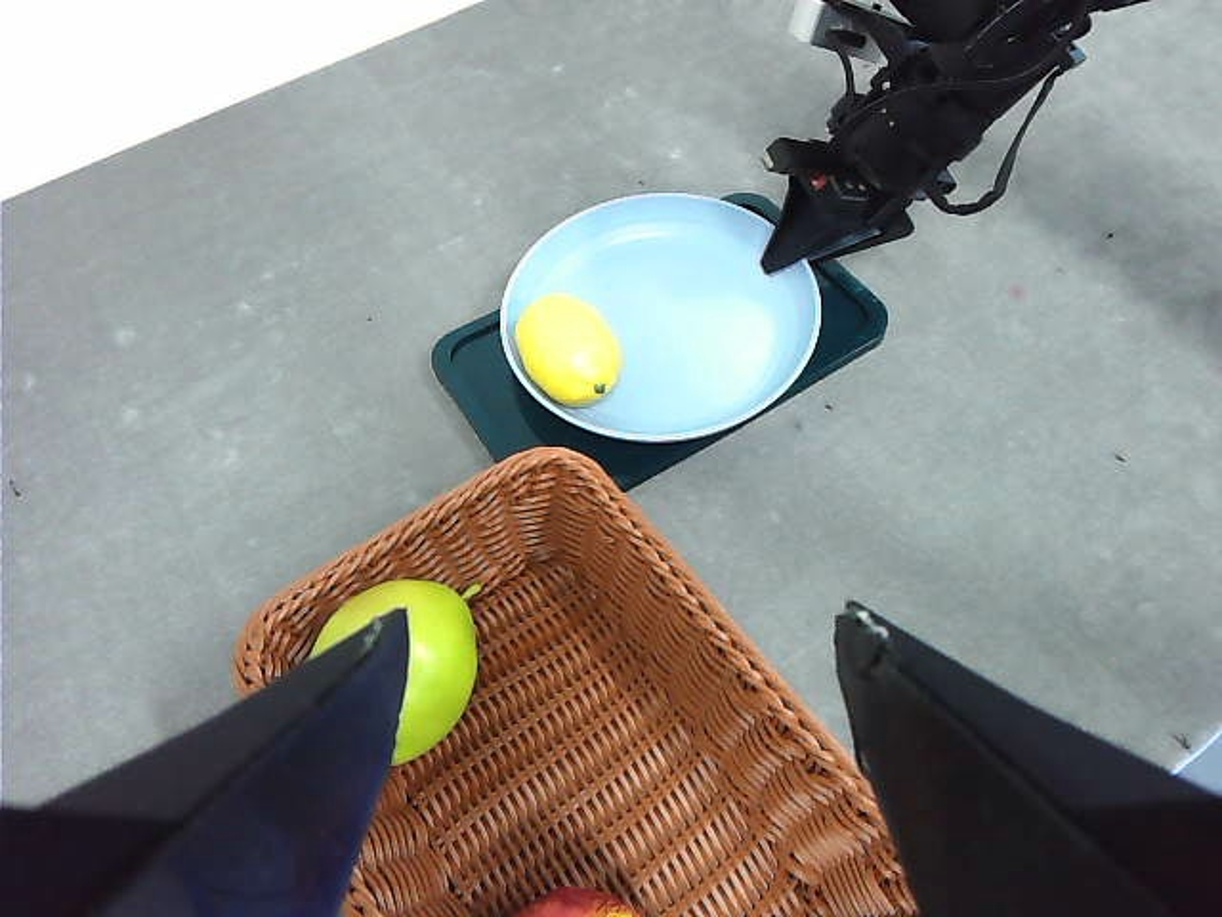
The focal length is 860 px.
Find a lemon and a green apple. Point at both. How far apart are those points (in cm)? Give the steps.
Lemon: pixel (569, 352), depth: about 50.7 cm
Green apple: pixel (443, 660), depth: about 38.8 cm
Difference across the image: about 16.0 cm
Depth difference = 50.7 - 38.8 = 11.9 cm
Straight-line distance = sqrt(difference across the image^2 + depth difference^2) = sqrt(16.0^2 + 11.9^2) = 19.9 cm
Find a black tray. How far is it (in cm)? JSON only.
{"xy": [510, 421], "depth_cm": 54.5}
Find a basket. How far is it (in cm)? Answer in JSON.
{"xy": [631, 755], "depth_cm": 11.5}
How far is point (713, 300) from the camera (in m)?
0.590
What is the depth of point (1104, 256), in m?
0.606
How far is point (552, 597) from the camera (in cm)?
47.1
